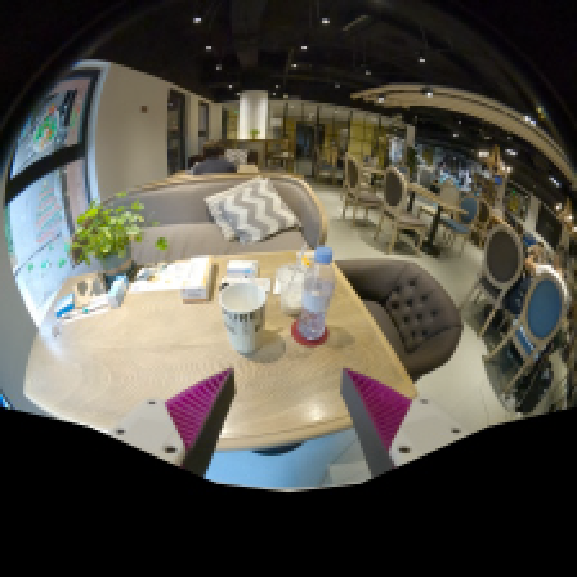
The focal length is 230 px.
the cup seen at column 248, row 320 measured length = 14.0 centimetres
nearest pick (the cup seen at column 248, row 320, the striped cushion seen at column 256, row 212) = the cup
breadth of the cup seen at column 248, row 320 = 7.2 centimetres
